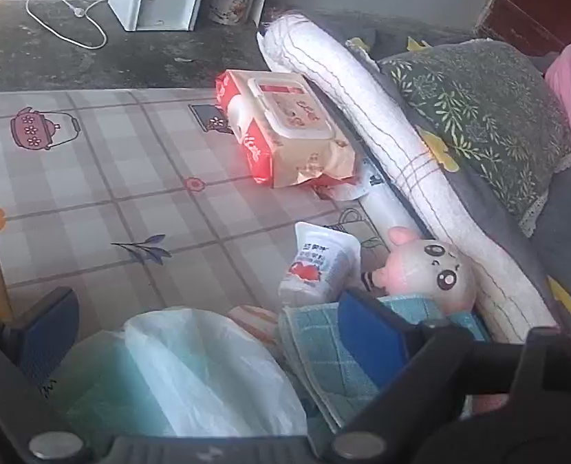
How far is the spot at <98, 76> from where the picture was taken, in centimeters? 138.5 centimeters.
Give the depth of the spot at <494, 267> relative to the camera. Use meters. 0.505 meters.
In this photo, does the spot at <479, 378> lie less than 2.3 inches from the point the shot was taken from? No.
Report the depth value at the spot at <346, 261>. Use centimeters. 45.2 centimeters.
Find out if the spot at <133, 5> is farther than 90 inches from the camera No.
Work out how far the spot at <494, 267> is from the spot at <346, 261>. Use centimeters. 17.3 centimeters.
